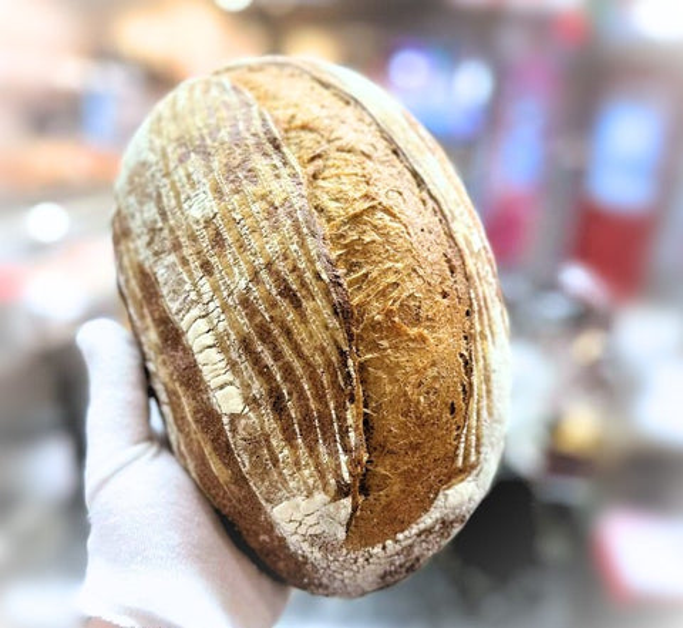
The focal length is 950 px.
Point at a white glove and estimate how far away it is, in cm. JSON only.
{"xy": [154, 516], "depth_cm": 44.7}
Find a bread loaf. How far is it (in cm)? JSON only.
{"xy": [315, 318], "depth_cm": 40.5}
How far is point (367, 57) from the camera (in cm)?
61.8
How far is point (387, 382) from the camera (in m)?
0.408
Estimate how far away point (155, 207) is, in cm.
44.2
